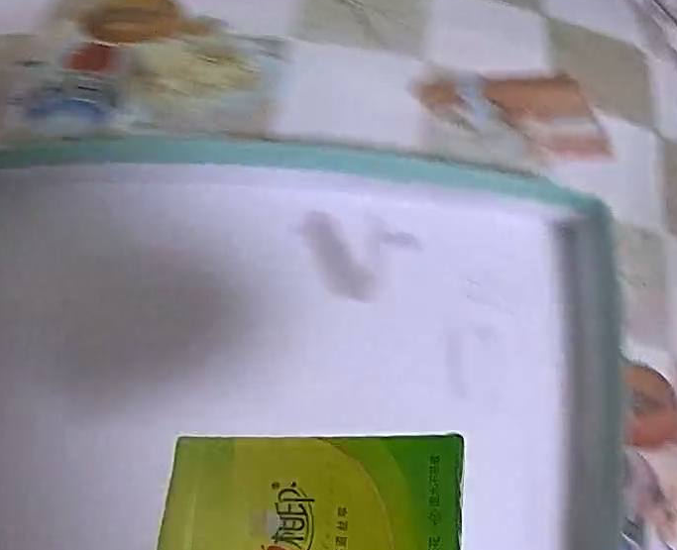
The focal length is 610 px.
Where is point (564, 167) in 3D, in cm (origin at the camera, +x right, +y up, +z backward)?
(11.1, 5.8, -28.7)

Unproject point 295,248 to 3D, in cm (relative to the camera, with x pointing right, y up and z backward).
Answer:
(-1.7, 1.1, -25.3)

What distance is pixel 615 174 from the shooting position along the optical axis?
29.1cm

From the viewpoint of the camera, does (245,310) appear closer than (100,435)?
No

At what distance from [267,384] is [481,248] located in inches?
4.33

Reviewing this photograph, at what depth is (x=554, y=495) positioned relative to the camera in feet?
0.76

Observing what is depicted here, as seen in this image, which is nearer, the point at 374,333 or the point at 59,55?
the point at 374,333

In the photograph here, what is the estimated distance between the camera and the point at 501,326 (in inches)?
9.93

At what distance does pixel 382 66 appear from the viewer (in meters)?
0.29

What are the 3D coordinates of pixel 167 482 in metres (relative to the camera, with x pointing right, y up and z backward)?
(-0.065, -0.077, -0.215)

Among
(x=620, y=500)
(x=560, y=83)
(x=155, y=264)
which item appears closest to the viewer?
(x=620, y=500)

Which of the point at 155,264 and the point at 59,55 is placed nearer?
the point at 155,264

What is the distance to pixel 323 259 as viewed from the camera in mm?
253

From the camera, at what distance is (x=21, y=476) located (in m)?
0.21

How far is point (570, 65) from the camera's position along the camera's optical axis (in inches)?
12.22

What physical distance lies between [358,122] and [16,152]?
0.495 feet

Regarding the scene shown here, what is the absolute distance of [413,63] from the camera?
295 mm

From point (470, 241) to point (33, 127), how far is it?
210 mm

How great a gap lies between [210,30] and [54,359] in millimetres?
180

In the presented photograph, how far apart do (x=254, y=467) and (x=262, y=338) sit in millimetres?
120

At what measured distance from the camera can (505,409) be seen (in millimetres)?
240

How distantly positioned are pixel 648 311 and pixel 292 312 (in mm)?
169

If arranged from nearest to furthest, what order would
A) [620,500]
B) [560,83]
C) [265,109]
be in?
1. [620,500]
2. [265,109]
3. [560,83]
